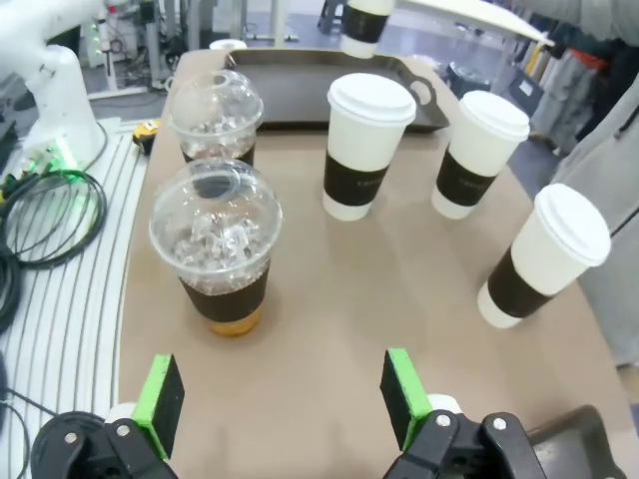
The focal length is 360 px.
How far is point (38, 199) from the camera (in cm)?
57.7
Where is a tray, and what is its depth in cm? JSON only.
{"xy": [292, 79], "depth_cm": 65.2}
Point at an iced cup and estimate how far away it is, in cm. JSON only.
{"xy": [216, 239], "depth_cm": 21.1}
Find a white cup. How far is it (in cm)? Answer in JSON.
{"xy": [373, 109], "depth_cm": 31.3}
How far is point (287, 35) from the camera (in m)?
2.903
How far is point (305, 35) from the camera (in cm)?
298.9
